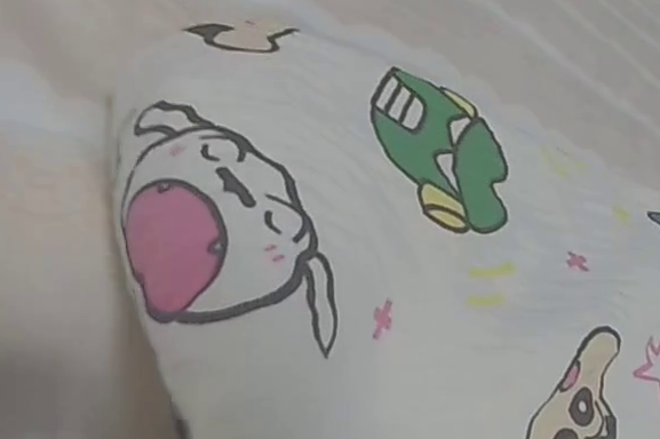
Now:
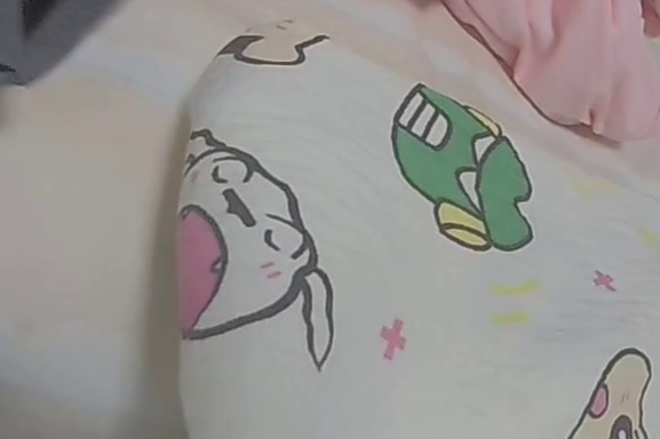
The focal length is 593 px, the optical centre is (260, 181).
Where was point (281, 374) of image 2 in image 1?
moved
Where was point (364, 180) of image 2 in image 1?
moved
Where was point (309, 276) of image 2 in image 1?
moved
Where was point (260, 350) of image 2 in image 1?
moved
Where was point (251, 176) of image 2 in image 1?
moved
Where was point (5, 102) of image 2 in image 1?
out of view
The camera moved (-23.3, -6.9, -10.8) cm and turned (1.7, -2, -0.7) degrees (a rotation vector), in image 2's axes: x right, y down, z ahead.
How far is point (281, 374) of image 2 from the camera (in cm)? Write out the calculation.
In image 1: it moved, so can't triangulate
Depth: about 8.6 cm
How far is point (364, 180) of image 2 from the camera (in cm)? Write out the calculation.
In image 1: it moved, so can't triangulate
Depth: about 11.3 cm
